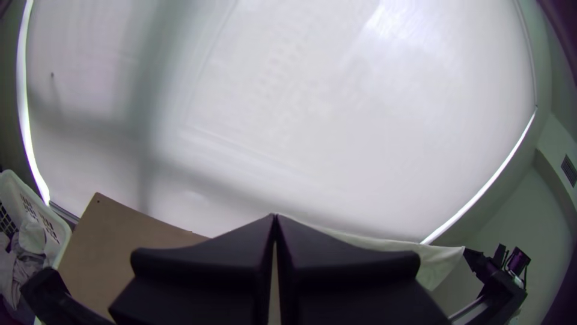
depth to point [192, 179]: 47 cm
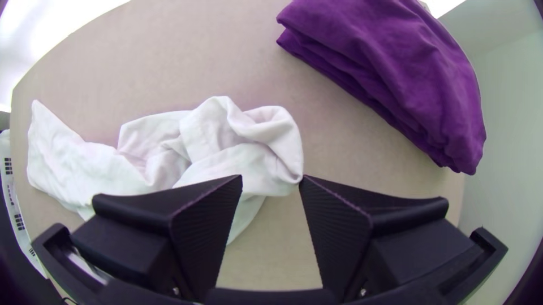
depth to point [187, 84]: 20 cm
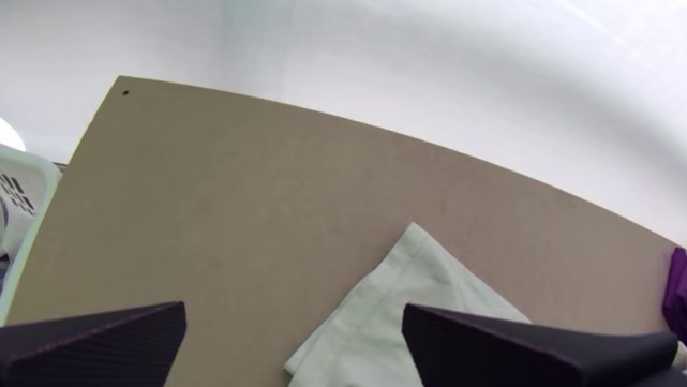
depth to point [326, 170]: 37 cm
